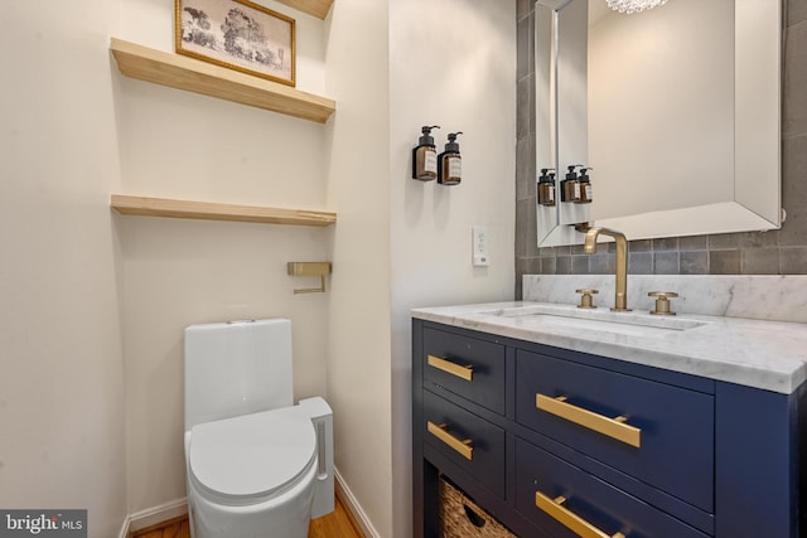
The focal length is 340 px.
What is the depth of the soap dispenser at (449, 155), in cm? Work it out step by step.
Edge pixels: (449, 133), (449, 185)
Actual size ≈ 19.3 cm
Apparent size = 185 - 133 = 52 px
Distance = focal length · actual size / apparent size = 340 · 19.3 / 52 = 126.2 cm
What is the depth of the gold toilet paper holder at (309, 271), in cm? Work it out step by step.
Edge pixels: (287, 271), (331, 271)
Actual size ≈ 22.2 cm
Apparent size = 331 - 287 = 44 px
Distance = focal length · actual size / apparent size = 340 · 22.2 / 44 = 171.5 cm
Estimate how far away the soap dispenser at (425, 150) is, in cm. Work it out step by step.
Edge pixels: (426, 125), (423, 181)
Actual size ≈ 19.9 cm
Apparent size = √((426 - 423)² + (181 - 125)²) = 56 px
Distance = focal length · actual size / apparent size = 340 · 19.9 / 56 = 120.8 cm
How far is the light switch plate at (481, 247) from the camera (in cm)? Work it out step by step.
Edge pixels: (480, 227), (481, 267)
Actual size ≈ 16.9 cm
Apparent size = √((481 - 480)² + (267 - 227)²) = 40 px
Distance = focal length · actual size / apparent size = 340 · 16.9 / 40 = 143.6 cm
